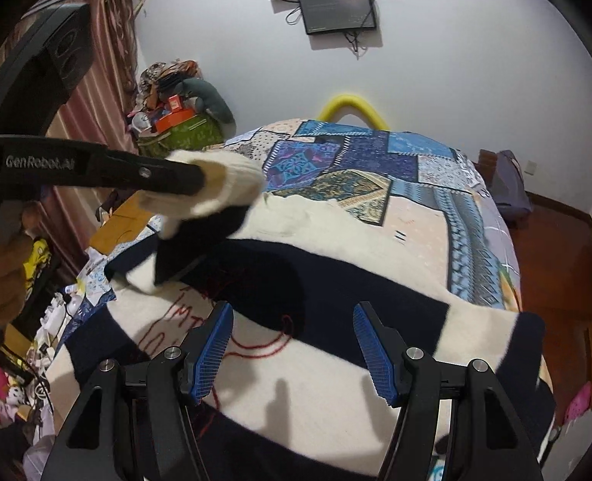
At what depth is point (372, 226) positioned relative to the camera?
30.0 centimetres

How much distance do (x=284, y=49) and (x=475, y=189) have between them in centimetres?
133.4

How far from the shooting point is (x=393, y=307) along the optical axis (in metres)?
0.20

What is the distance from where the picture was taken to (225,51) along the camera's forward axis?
3.926ft

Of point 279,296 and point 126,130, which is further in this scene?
point 126,130

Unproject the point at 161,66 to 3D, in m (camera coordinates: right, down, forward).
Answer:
(-0.993, -1.318, 1.201)

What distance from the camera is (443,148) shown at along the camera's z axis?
1.781ft

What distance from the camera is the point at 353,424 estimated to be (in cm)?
14.0

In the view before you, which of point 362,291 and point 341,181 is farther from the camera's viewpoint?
point 341,181

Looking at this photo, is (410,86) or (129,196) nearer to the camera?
(129,196)

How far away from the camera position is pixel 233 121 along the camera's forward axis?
1.60 m

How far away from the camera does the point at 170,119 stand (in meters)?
1.26

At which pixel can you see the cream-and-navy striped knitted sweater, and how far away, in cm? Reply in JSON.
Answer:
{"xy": [337, 378], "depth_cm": 17.4}

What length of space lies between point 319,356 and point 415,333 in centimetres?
8.9

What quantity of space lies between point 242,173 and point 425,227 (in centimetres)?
25.6

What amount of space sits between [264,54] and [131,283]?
1535mm

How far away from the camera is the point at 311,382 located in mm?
174

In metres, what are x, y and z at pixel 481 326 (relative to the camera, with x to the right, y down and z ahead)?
(0.176, 0.079, 0.162)
